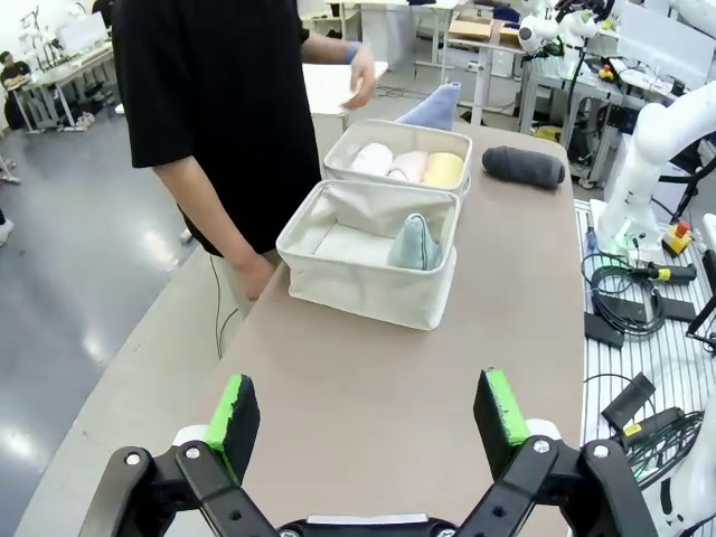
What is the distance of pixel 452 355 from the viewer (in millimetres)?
643

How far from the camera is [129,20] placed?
46.9 centimetres

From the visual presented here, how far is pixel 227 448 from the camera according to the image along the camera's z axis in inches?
4.39

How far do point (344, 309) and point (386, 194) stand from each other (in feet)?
0.765

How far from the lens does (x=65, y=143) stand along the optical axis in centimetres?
343.3

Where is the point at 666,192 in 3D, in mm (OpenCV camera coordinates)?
(1839, -478, 1872)

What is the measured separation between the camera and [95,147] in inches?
127.41

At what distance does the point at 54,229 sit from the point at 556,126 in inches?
147.46

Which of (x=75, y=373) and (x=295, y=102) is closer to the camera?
(x=295, y=102)

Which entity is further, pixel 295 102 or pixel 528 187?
pixel 528 187

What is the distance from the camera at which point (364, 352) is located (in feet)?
2.143

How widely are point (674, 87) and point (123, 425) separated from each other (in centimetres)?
336.1

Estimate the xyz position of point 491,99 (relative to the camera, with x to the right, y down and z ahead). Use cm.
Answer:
(119.1, -153.2, 320.2)

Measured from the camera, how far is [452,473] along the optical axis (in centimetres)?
51.1

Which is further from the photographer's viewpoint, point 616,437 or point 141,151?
point 616,437

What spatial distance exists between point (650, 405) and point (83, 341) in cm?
230.9

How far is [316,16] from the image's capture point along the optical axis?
139.70 inches

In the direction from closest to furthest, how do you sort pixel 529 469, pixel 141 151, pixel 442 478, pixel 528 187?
pixel 529 469 → pixel 442 478 → pixel 141 151 → pixel 528 187

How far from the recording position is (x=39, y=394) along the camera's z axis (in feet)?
5.027

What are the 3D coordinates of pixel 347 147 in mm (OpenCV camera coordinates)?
(-20, -291, 903)

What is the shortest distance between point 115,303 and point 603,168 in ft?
10.165

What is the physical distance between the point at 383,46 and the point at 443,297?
3.554 m

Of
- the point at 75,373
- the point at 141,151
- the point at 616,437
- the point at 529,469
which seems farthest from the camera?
the point at 75,373
